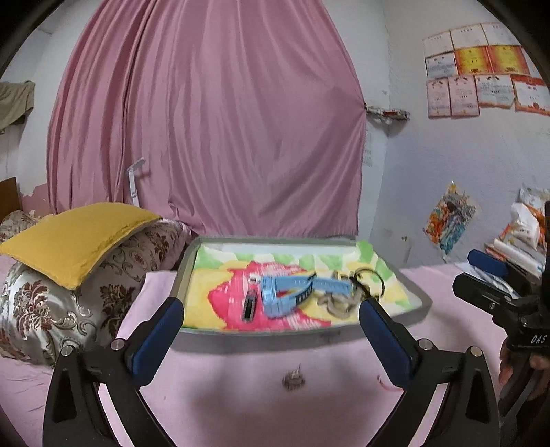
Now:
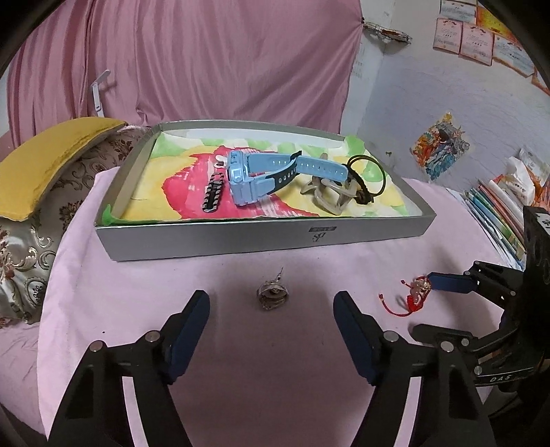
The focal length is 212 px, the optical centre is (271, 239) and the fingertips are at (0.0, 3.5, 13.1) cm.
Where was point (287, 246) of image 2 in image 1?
[305, 347]
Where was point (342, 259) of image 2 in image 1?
[348, 352]
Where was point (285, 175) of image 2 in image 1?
[304, 294]
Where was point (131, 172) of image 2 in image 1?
[182, 281]
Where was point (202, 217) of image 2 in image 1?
[243, 328]
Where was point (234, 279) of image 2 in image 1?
[266, 370]
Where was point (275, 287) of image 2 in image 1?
[295, 377]
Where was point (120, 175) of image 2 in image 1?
[175, 285]
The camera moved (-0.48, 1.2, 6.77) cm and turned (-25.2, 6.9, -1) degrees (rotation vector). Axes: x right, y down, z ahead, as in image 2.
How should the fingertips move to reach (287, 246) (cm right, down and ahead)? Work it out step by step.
Same point in image 1: (305, 347)
Lens distortion: too large to triangulate
Depth by eye ≈ 16.3 cm
Right of the camera = (x - centre x) × depth / focal length = (287 - 271) × 16.3 / 212 = 1.2 cm
Down from the camera = (y - centre y) × depth / focal length = (246 - 239) × 16.3 / 212 = 0.5 cm
From the fingertips = (right, down, depth) - fingertips = (1.2, 0.5, 16.3) - (0.0, 3.5, 13.1) = (1.2, -3.0, 3.2) cm
Between the fingers? no
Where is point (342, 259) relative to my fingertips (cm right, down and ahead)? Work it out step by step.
Same point in image 1: (348, 352)
Lens distortion: too large to triangulate
Depth by eye ≈ 17.4 cm
Right of the camera ≈ 6.1 cm
Down from the camera ≈ 1.6 cm
From the fingertips = (right, down, depth) - fingertips = (6.1, 1.6, 17.4) - (0.0, 3.5, 13.1) = (6.1, -1.9, 4.3) cm
Between the fingers? no
